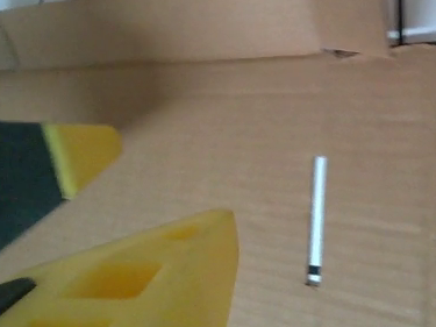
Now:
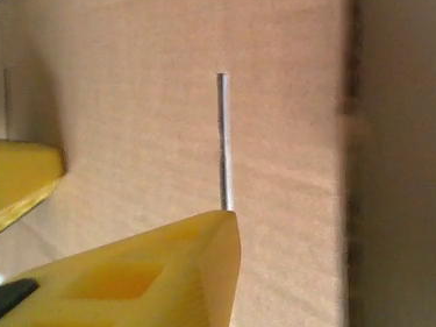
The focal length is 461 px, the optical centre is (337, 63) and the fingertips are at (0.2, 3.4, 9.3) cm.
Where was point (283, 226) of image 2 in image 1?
[374, 262]
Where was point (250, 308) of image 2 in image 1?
out of view
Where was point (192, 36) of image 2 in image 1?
[290, 128]
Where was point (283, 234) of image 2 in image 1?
[373, 267]
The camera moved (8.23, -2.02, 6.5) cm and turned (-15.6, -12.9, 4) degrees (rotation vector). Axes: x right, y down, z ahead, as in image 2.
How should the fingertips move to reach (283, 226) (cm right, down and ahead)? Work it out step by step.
Match in image 1: (374, 262)
Lens distortion: small
With the camera's turn undone = (374, 262) rotated by (15.6, 12.9, -4) degrees = (485, 124)
Disparity in x = 485 − 283 = 202 px
Pixels from centre = 485 − 337 = 148 px
Depth = (focal length × move right − pixels from centre × move ahead) ÷ disparity = (461 × 8.23 − 148 × 6.5) ÷ 202 = (3794.03 − 962) ÷ 202 = 2832.03 ÷ 202 = 14.0 cm
Right of the camera = (x − centre x) × depth ÷ focal length = (283 − 337) × 14.0 ÷ 461 = -1.6 cm
Down from the camera = (y − centre y) × depth ÷ focal length = (226 − 63) × 14.0 ÷ 461 = 5.0 cm
From the fingertips = (right, down, depth) − fingertips = (-1.6, 5.0, 14.0) − (0.2, 3.4, 9.3) = (-1.8, 1.6, 4.7) cm
Would closing now pinch that exact spot? no
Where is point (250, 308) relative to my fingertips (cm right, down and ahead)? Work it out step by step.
Match in image 1: out of view, so can't triangulate
Depth ≈ 14.9 cm
Right of the camera = (x − centre x) × depth ÷ focal length = (250 − 337) × 14.9 ÷ 461 = -2.8 cm
Down from the camera = (y − centre y) × depth ÷ focal length = (308 − 63) × 14.9 ÷ 461 = 7.9 cm
From the fingertips = (right, down, depth) − fingertips = (-2.8, 7.9, 14.9) − (0.2, 3.4, 9.3) = (-3.0, 4.5, 5.6) cm
Would closing now pinch that exact spot? no
